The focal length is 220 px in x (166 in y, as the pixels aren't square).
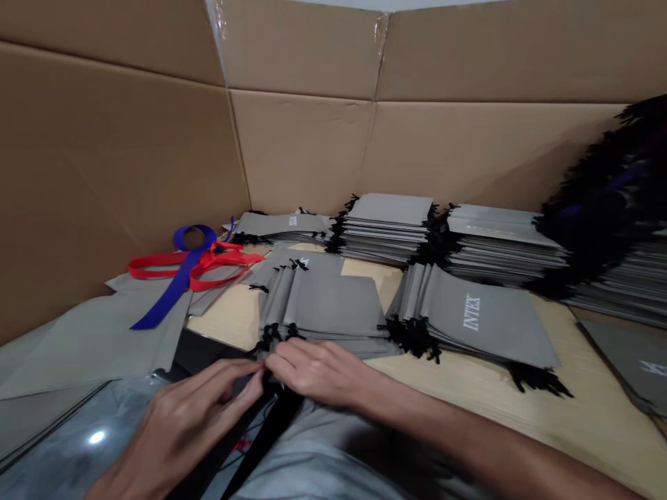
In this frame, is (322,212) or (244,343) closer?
(244,343)

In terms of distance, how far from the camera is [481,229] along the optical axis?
19.01 inches

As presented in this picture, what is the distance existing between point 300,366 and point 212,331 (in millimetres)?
190

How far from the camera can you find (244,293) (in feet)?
1.370

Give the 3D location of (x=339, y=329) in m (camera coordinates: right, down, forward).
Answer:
(0.008, 0.167, 0.346)

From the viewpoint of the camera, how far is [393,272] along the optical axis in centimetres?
52.9

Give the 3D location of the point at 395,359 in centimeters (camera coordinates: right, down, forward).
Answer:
(9.0, 21.5, 33.0)

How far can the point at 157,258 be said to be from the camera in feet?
1.406

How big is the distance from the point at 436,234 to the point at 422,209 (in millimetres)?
127

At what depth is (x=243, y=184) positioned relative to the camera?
2.147ft

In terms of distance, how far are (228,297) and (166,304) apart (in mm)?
98

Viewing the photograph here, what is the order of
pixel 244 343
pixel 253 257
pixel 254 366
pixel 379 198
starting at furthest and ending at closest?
pixel 379 198, pixel 253 257, pixel 244 343, pixel 254 366

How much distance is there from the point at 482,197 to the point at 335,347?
638mm

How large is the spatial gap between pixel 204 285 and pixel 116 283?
0.504 ft

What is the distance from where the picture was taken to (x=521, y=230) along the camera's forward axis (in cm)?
48.6

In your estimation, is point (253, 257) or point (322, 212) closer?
point (253, 257)

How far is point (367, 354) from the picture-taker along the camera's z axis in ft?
1.084

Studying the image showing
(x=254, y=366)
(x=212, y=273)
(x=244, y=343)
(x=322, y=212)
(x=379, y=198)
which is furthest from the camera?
(x=322, y=212)

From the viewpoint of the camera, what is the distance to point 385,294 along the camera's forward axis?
0.453 meters

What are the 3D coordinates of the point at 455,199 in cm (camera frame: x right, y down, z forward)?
(34.6, -19.3, 63.7)

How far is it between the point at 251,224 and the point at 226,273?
22.1 cm

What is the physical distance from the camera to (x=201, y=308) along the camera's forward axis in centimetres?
37.5
